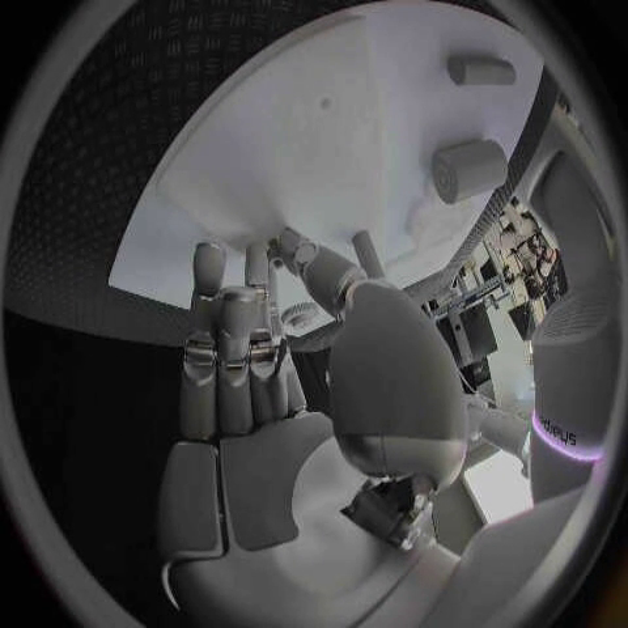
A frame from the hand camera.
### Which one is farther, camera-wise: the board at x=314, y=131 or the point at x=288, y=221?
The point at x=288, y=221

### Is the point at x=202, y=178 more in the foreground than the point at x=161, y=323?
Yes

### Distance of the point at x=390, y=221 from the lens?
About 15.2 centimetres

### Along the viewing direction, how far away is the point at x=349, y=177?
About 9.4 centimetres

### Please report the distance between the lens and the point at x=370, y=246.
About 13.2 centimetres

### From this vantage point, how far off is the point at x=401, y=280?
About 29.7 centimetres

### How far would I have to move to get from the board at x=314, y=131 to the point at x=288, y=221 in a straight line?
About 5.1 centimetres

